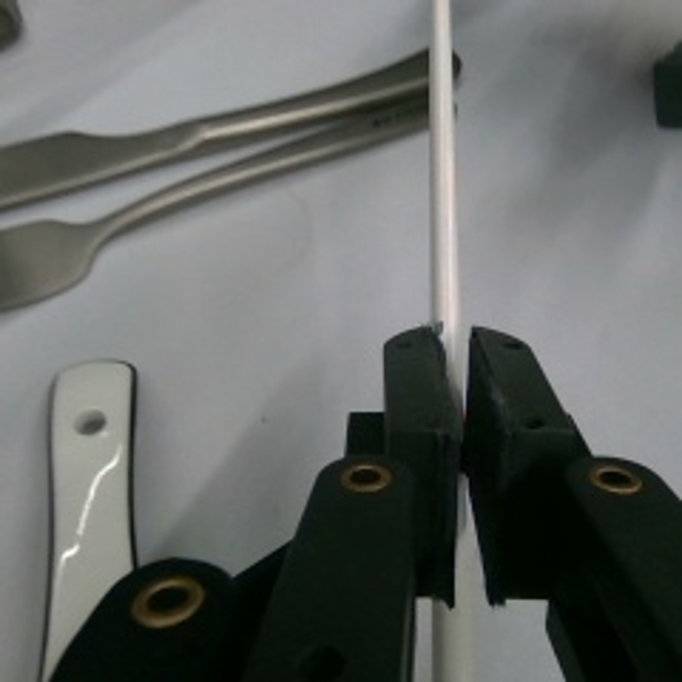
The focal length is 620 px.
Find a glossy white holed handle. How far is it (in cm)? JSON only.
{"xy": [95, 387], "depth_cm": 13.5}
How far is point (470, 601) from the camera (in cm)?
12.4
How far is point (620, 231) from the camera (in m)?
0.210
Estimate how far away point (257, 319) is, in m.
0.160
